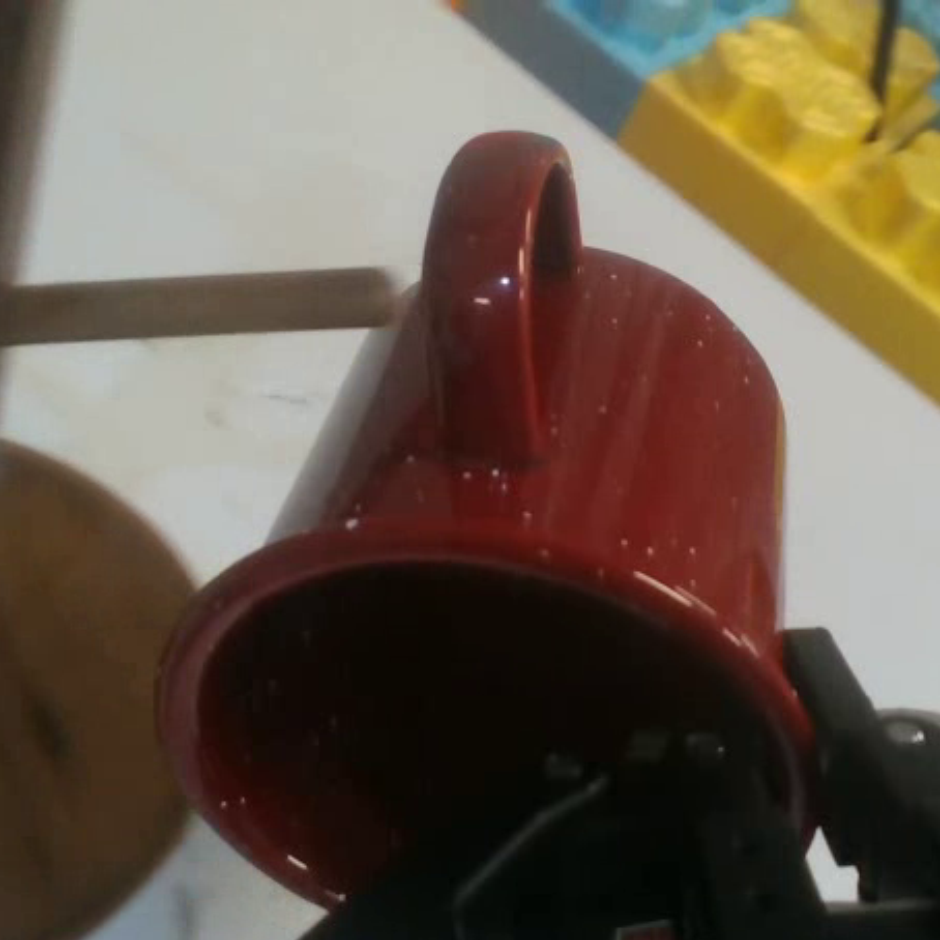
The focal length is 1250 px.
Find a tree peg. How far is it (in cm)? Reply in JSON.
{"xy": [181, 309], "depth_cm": 19.9}
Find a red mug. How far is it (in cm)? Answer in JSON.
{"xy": [533, 601], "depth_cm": 21.5}
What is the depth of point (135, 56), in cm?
48.0
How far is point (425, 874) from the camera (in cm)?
12.0
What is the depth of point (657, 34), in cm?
85.8
